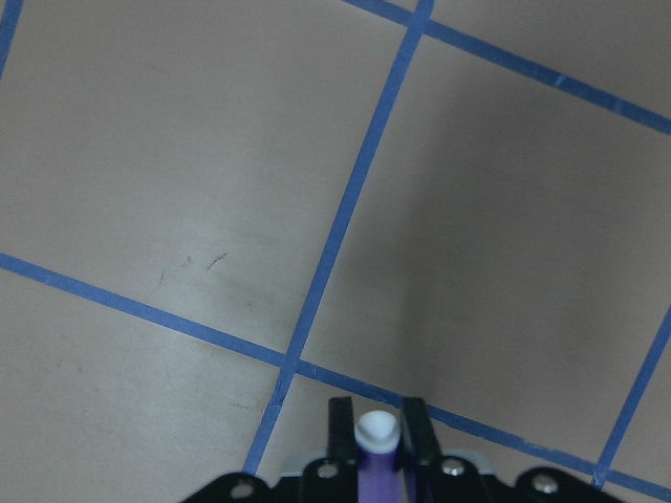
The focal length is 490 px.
**Give me the range from the camera to the surface at <469, 29>.**
31.2 centimeters

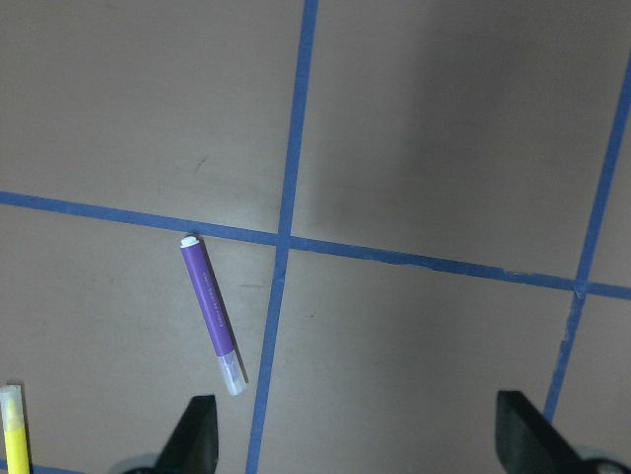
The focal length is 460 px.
**Give me the range from the camera to the surface at <101, 187>.**
35.7 centimeters

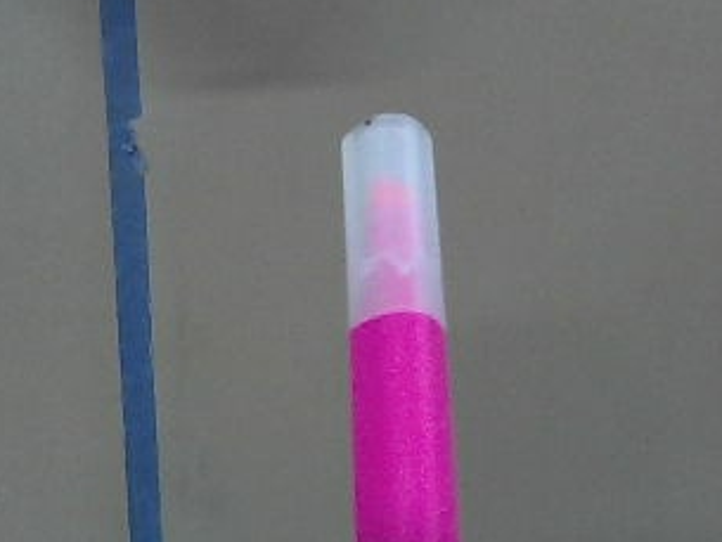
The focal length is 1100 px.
**Give me the range from the camera to the surface at <614, 273>.**
35.2 centimeters

